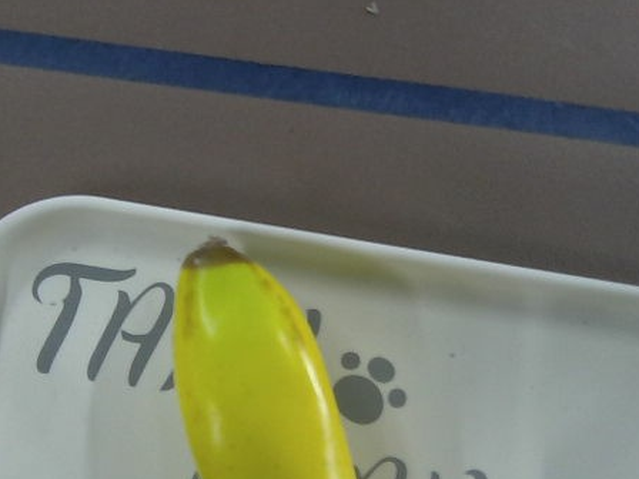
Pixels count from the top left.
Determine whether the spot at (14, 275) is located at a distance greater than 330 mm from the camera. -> no
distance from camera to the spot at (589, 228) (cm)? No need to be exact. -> about 19 cm
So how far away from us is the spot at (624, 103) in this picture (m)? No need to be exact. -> about 0.19 m
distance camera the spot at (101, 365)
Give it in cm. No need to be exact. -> about 17 cm
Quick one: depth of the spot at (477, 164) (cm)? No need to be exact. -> about 19 cm
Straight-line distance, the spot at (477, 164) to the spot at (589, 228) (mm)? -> about 35 mm
